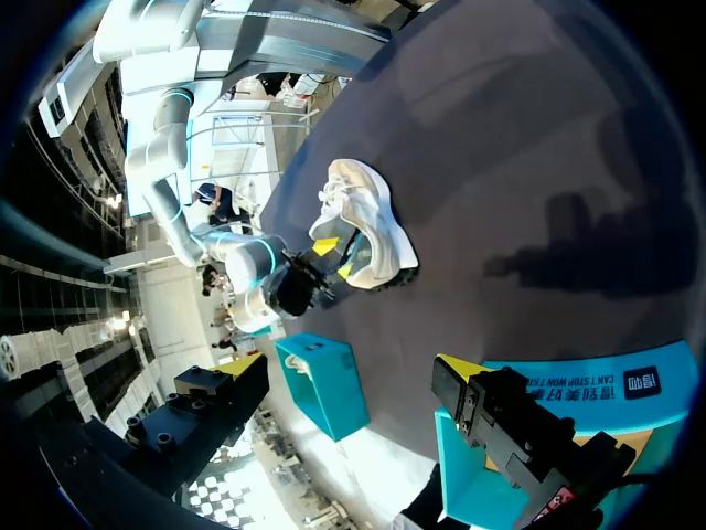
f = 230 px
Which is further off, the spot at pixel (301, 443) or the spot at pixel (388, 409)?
spot at pixel (301, 443)

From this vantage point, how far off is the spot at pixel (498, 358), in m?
0.29

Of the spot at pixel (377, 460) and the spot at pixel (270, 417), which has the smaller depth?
spot at pixel (377, 460)

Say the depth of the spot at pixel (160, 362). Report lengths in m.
5.06

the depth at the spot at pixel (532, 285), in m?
0.24

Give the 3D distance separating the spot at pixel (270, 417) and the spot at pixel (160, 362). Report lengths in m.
4.55

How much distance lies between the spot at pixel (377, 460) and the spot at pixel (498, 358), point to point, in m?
3.09

